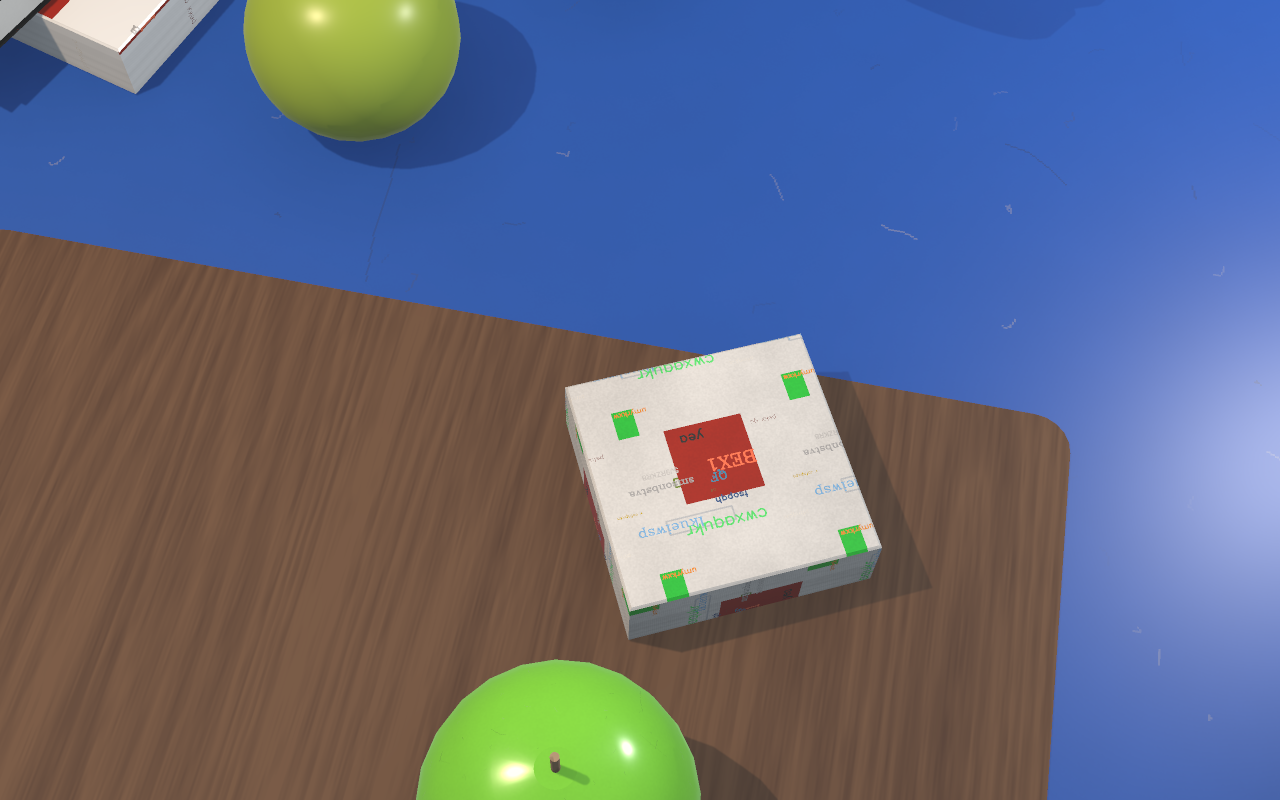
Query: how far behind the box located at column 719, row 485, depth-wise, is pixel column 837, row 159?
a) 17.8 cm
b) 32.6 cm
c) 9.7 cm
Result: c
Query: Who is nearer to the camera, pixel column 710, row 494 or pixel column 239, row 18?
a) pixel column 710, row 494
b) pixel column 239, row 18
Result: a
Query: Compute the depth of pixel column 614, row 458 in camera coordinates.
a) 92.6 cm
b) 174.7 cm
c) 49.1 cm
d) 26.0 cm
Result: c
Query: From the camera's point of view, is pixel column 192, row 223 more than 24 cm away?
a) No
b) Yes
Result: b
Query: I need to know: is pixel column 641, row 562 nearer the camera than pixel column 536, row 787 is?
a) No
b) Yes
Result: a
Query: Based on this photo, what's the distance between the box located at column 719, row 485 and pixel column 536, row 787?
a) 7.2 cm
b) 12.9 cm
Result: b
